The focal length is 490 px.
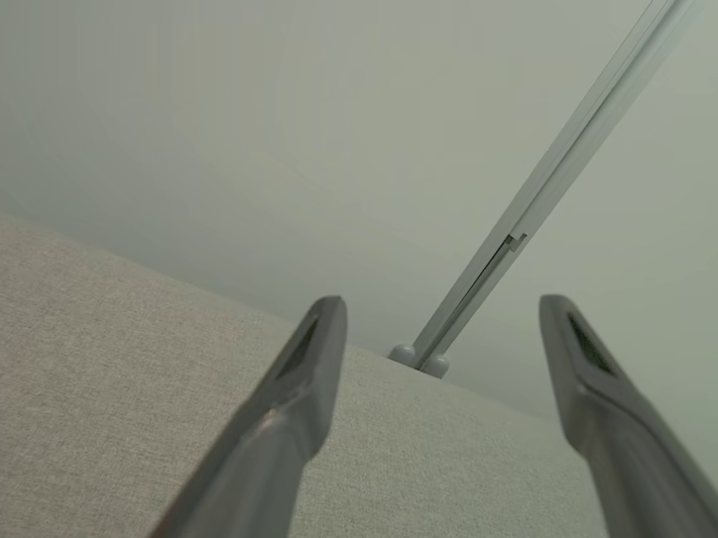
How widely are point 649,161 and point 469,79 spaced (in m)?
0.32

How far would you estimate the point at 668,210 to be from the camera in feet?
2.40

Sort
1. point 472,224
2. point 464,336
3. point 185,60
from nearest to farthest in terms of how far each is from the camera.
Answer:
point 185,60 < point 472,224 < point 464,336

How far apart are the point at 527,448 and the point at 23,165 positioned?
691 mm

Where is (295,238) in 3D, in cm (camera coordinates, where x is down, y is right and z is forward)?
(-4.4, -8.9, 73.3)

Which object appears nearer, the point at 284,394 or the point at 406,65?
the point at 284,394

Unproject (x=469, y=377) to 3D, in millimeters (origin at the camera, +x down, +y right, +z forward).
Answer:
(203, 203, 872)

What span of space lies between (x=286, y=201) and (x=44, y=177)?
0.966ft

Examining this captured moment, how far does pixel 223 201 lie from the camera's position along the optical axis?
2.315 feet

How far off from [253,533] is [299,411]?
0.02m

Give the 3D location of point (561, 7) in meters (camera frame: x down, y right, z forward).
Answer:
(-0.347, 0.264, 0.602)

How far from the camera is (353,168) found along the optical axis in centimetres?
69.1

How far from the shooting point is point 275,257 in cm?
74.5

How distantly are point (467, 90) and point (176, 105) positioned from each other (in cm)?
37.1

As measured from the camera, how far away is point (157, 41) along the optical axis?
61.7cm

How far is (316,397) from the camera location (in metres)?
0.08

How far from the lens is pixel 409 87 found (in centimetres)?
64.5

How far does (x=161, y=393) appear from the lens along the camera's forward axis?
32.6cm

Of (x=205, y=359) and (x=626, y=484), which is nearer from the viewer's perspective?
(x=626, y=484)

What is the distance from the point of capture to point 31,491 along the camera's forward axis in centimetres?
24.3

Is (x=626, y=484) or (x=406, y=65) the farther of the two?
(x=406, y=65)

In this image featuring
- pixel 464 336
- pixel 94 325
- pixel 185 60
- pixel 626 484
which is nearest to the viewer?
pixel 626 484

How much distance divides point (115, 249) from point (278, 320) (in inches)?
14.33
